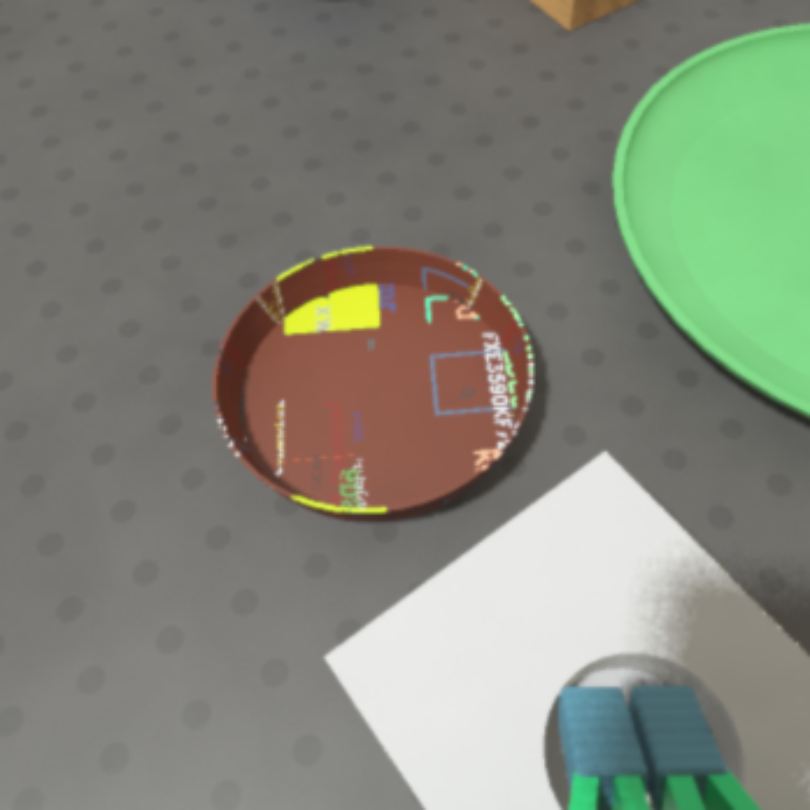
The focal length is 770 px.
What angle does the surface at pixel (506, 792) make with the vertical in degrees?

90°

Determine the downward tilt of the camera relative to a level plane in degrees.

58°

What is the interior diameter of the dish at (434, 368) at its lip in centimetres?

9.4 centimetres

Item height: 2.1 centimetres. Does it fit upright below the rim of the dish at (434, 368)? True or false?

false

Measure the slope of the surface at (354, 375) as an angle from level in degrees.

0°

